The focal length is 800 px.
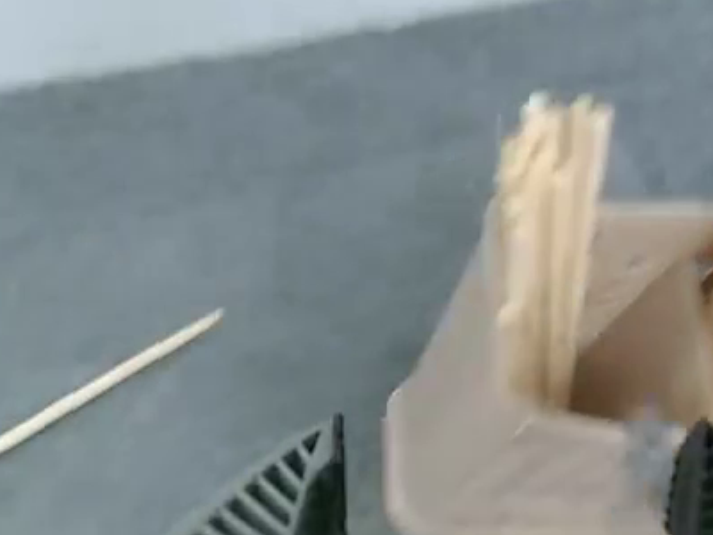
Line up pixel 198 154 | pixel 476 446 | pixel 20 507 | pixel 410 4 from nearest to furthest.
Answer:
1. pixel 476 446
2. pixel 20 507
3. pixel 198 154
4. pixel 410 4

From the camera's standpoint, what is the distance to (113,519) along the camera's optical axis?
1.011ft

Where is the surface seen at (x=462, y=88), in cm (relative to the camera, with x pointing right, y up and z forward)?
(5.7, 9.6, 43.7)

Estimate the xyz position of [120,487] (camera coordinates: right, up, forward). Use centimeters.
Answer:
(-9.1, -8.5, 31.4)

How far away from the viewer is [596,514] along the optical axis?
281 mm

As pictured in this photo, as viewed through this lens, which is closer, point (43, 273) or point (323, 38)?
point (43, 273)

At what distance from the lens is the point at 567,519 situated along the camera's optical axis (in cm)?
28.7

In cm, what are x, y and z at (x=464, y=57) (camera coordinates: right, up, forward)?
(6.0, 11.5, 44.7)

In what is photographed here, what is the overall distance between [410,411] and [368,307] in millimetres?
63

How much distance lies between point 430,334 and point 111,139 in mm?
171

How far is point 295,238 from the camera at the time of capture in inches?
14.78

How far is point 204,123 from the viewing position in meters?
0.394

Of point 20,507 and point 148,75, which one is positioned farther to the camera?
point 148,75

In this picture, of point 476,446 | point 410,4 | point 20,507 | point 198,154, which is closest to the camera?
point 476,446

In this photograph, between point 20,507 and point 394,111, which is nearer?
point 20,507

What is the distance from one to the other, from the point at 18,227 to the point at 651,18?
14.74 inches

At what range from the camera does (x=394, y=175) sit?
1.318 feet

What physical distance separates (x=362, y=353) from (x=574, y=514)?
0.117 meters

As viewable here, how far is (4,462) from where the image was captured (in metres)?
0.311

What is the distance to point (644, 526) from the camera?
298 mm

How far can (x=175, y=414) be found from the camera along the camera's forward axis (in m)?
0.329

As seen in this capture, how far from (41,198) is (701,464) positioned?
1.049ft

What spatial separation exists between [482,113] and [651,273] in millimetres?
195
